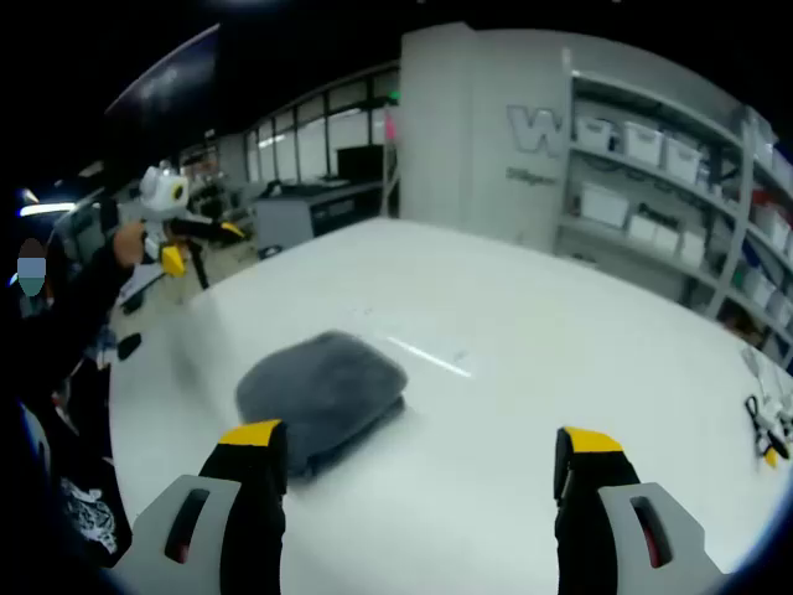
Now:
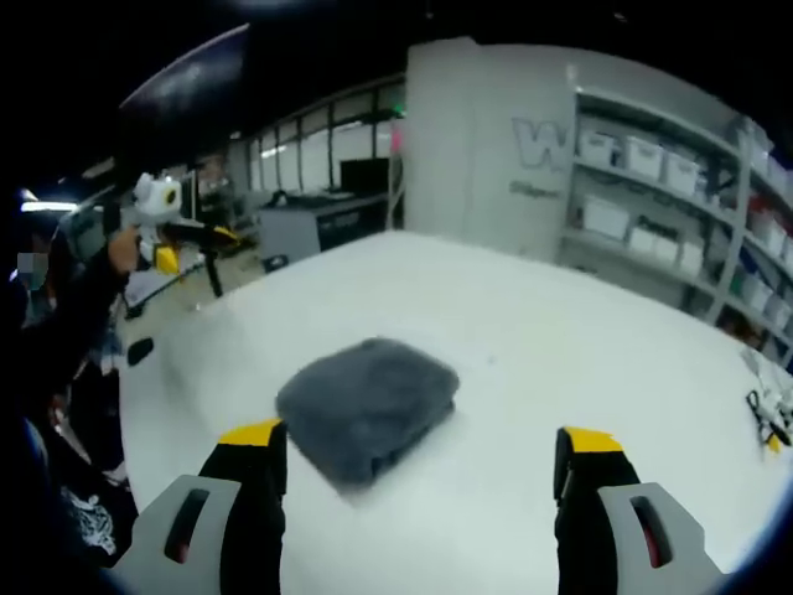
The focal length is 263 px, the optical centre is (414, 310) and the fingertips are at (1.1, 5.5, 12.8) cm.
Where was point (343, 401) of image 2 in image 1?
[291, 396]
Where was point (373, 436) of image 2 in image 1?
[315, 433]
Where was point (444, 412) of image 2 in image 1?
[392, 410]
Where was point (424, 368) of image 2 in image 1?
[371, 365]
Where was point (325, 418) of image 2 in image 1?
[273, 413]
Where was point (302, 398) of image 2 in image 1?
[256, 392]
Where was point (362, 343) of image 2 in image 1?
[318, 337]
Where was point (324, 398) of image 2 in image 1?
[274, 393]
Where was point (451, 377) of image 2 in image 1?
[398, 375]
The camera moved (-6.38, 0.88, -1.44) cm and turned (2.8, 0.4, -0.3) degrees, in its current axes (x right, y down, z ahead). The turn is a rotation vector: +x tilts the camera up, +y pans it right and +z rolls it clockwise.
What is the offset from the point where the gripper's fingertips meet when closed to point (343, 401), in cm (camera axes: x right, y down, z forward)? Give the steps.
Match in image 1: (291, 396)
Lens distortion: too large to triangulate
Depth ~ 26.6 cm
Right of the camera ~ -7.7 cm
Down from the camera ~ 9.8 cm
Offset = (right, down, depth) - fingertips = (-7.7, 9.8, 26.6) - (1.1, 5.5, 12.8) = (-8.8, 4.3, 13.8) cm
Between the fingers? no
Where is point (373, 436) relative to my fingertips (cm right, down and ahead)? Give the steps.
Match in image 1: (315, 433)
Lens distortion: too large to triangulate
Depth ~ 23.4 cm
Right of the camera ~ -4.0 cm
Down from the camera ~ 12.4 cm
Offset = (right, down, depth) - fingertips = (-4.0, 12.4, 23.4) - (1.1, 5.5, 12.8) = (-5.1, 6.9, 10.6) cm
Between the fingers? no
